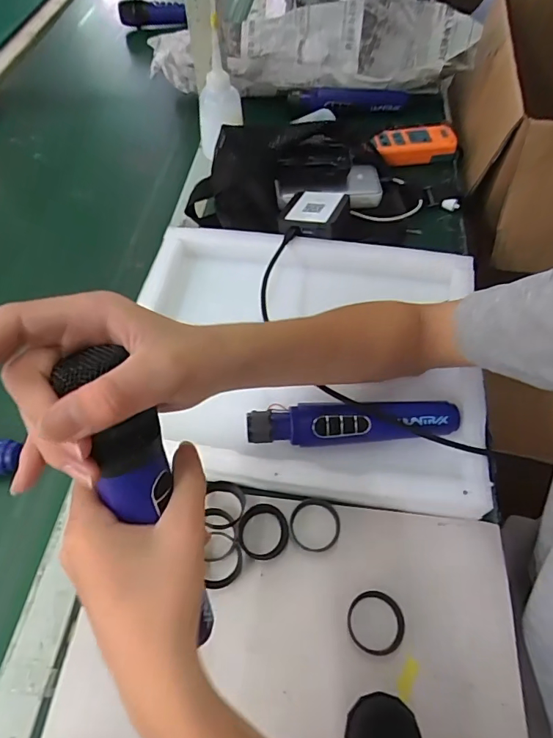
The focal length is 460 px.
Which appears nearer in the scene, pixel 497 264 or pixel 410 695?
pixel 410 695

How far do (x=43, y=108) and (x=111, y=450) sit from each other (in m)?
0.807

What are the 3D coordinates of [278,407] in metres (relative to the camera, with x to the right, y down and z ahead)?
(0.002, 0.035, 0.424)

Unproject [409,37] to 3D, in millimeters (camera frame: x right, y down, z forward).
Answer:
(203, -506, 708)

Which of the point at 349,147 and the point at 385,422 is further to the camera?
the point at 349,147

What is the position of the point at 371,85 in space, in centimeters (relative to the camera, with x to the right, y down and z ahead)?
(15.1, -45.0, 73.7)

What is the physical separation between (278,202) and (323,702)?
0.538 m

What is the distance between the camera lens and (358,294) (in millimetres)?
556

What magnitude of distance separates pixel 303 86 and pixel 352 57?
0.278ft

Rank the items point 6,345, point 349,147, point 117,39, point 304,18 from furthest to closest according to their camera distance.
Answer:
point 117,39 → point 304,18 → point 349,147 → point 6,345

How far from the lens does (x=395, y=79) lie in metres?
0.729

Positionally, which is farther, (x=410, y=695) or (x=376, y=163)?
(x=376, y=163)

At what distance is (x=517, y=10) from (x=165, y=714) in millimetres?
1073

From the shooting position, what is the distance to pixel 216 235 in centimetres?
53.7

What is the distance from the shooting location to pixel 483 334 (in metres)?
0.355

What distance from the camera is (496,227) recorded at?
66.2 cm

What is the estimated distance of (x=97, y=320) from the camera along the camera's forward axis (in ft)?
0.762

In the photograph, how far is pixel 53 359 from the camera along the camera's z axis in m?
0.229

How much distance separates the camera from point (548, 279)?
332 mm

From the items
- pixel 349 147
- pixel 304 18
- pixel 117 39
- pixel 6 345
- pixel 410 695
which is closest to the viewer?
pixel 6 345

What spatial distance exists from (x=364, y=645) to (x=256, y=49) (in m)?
0.813

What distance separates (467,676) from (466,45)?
2.698 ft

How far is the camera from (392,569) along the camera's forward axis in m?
0.393
